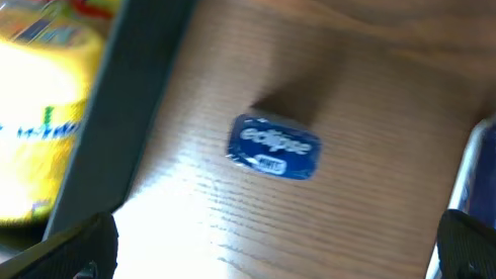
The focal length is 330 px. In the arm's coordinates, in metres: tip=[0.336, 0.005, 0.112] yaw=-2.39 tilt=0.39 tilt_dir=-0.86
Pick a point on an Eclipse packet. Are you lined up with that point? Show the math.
Eclipse packet: at (273, 148)
Spot straight below the gripper: (269, 161)
Offset right in the picture: about 0.001 m
Offset up in the picture: about 0.021 m
Picture right, in the arm's axes = (cos(yaw), sin(yaw)) = (cos(-2.39), sin(-2.39)) = (-0.731, -0.683)
Picture up, in the arm's axes = (-sin(yaw), cos(yaw)) = (0.683, -0.731)
Move = offset right * picture right + offset up * picture up = 0.001 * (-0.731, -0.683) + 0.021 * (0.683, -0.731) = (0.014, -0.016) m
Target = tip + move = (0.336, 0.005) + (0.014, -0.016) = (0.350, -0.011) m
Distance to move = sqrt(0.014^2 + (-0.016)^2) = 0.021 m
Lined up (within 0.02 m)? 0.021 >= 0.02, so no
